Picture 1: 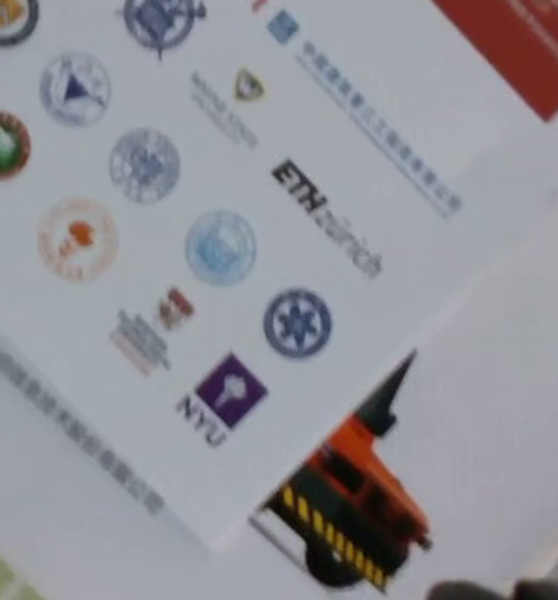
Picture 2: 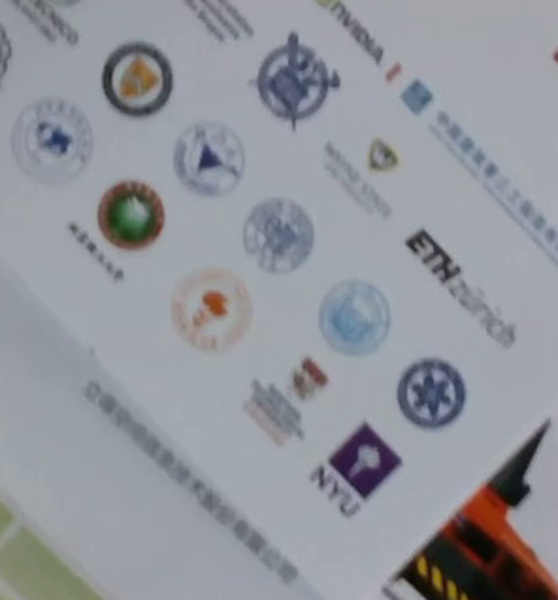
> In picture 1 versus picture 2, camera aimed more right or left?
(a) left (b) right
b
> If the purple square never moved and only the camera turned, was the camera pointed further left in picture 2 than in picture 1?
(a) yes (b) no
a
